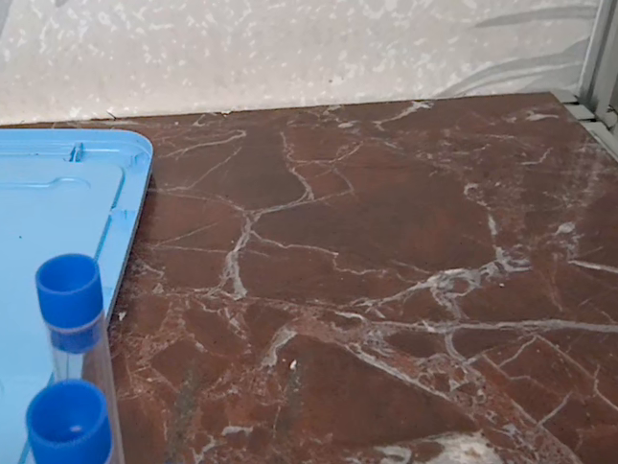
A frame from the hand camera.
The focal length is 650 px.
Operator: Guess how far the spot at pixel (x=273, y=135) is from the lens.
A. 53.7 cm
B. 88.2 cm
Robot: A
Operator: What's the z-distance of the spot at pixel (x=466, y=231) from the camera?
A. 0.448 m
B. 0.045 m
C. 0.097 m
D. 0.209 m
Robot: A
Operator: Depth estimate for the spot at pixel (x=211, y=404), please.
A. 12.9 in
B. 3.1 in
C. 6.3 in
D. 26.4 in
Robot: A
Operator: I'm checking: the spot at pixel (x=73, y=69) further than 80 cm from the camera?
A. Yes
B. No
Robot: B
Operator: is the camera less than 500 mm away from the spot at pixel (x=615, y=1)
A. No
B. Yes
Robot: A
